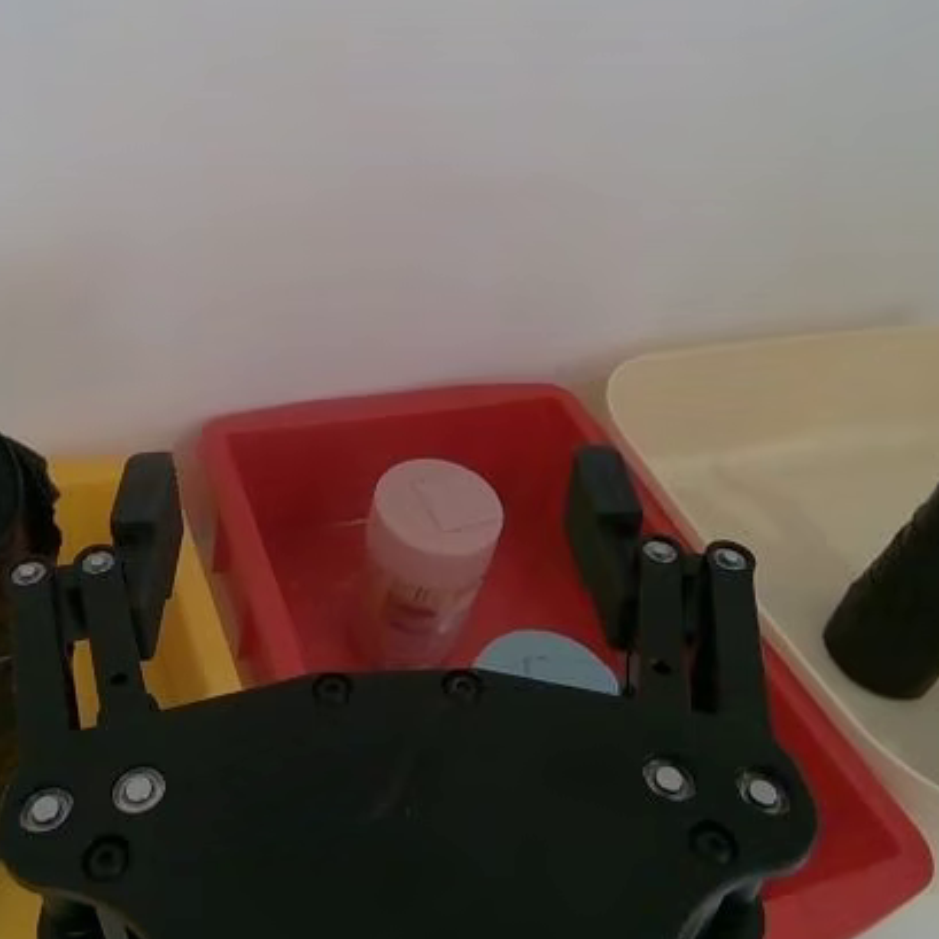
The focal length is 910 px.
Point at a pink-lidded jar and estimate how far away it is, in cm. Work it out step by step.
Location: (432, 531)
Edges: (368, 552), (484, 579)
Span in pixels = √((484 − 368)² + (579 − 552)²) = 119 px
Physical span ≈ 4.6 cm
Depth = focal length × physical span ÷ span in pixels = 910 × 4.6 ÷ 119 = 35.2 cm
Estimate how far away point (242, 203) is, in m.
0.328
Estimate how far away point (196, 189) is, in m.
0.316
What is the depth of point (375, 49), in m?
0.314
